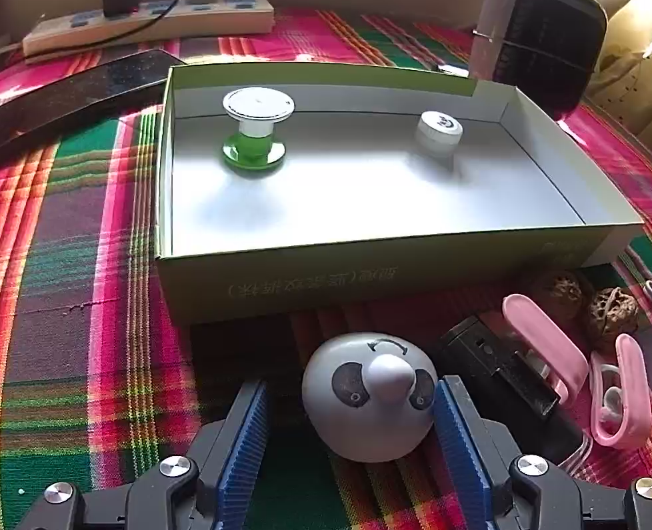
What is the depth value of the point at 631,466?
The camera is 12.1 cm from the point at 631,466.
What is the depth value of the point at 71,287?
The camera is 14.1 cm from the point at 71,287.
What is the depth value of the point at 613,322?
The camera is 14.3 cm from the point at 613,322.
